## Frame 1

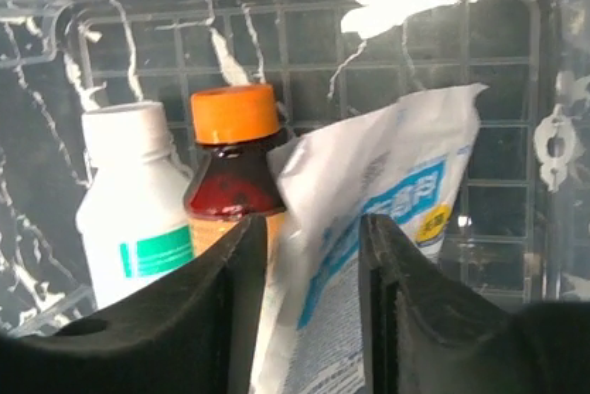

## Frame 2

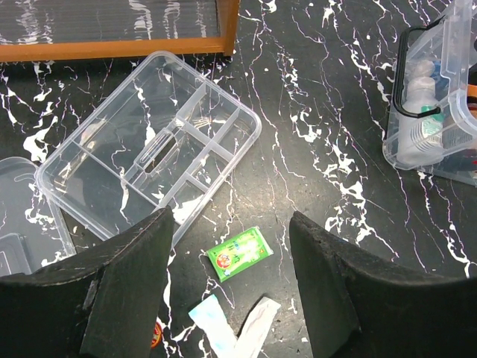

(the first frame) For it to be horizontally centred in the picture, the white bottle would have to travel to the right.
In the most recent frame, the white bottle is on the right.
